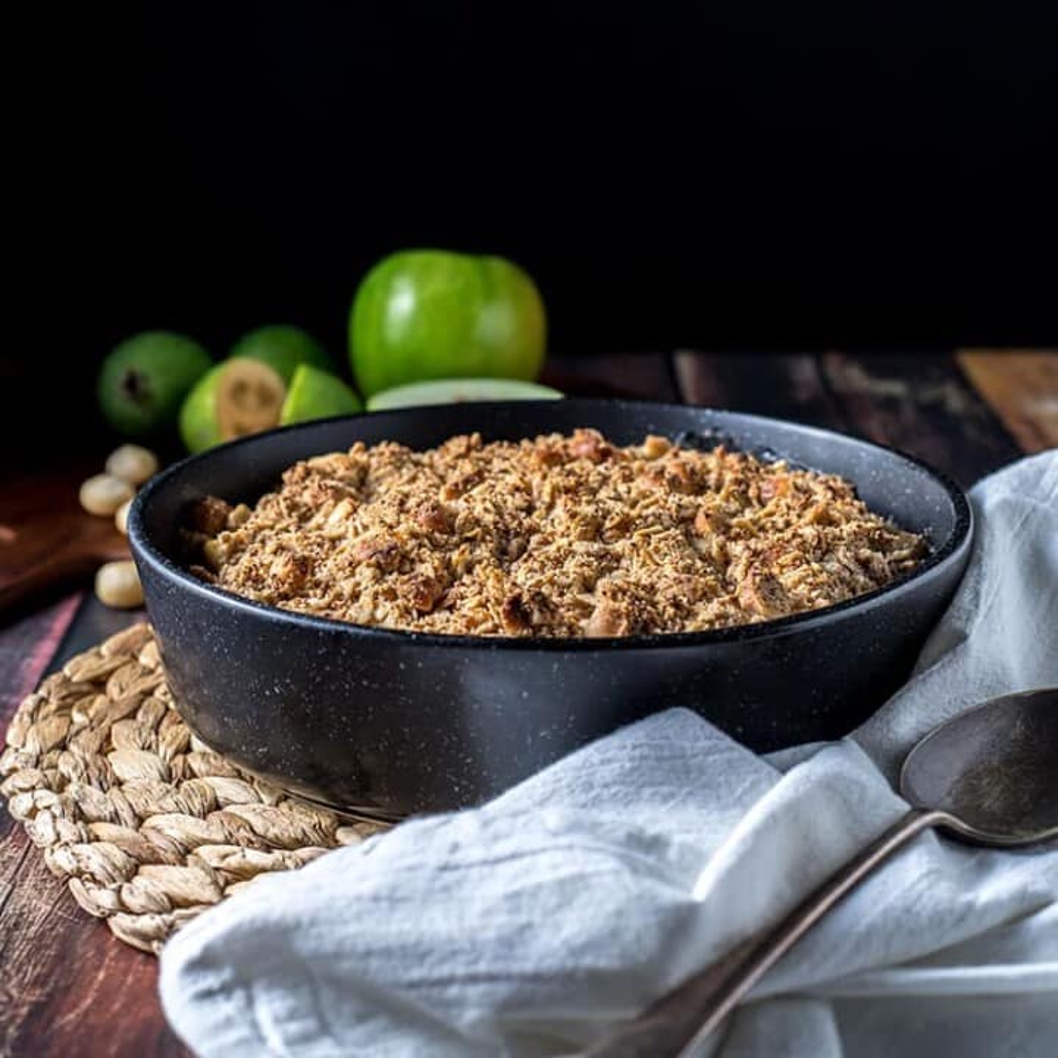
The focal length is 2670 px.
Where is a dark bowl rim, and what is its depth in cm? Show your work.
Location: (551, 644)
Endpoints: (134, 550), (963, 550)
Span in pixels = 963 - 134 = 829 px
Real span ~ 21.8 cm
Depth = focal length * real span / span in pixels = 2670 * 21.8 / 829 = 70.2 cm
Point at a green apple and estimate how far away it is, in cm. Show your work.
Location: (444, 321)
Endpoints: (350, 325), (544, 315)
Span in pixels = sqrt((544 - 350)**2 + (325 - 315)**2) = 194 px
Real span ~ 8.6 cm
Depth = focal length * real span / span in pixels = 2670 * 8.6 / 194 = 118.4 cm
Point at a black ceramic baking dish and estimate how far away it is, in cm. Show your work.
Location: (517, 688)
Endpoints: (165, 659), (952, 588)
Span in pixels = sqrt((952 - 165)**2 + (659 - 588)**2) = 790 px
Real span ~ 20.9 cm
Depth = focal length * real span / span in pixels = 2670 * 20.9 / 790 = 70.6 cm
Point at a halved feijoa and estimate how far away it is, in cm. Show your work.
Location: (231, 403)
Endpoints: (181, 434), (278, 375)
Span in pixels = sqrt((278 - 181)**2 + (434 - 375)**2) = 114 px
Real span ~ 4.7 cm
Depth = focal length * real span / span in pixels = 2670 * 4.7 / 114 = 110.1 cm
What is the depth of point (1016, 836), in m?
0.688
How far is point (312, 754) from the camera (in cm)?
71.2
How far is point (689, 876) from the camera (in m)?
0.647
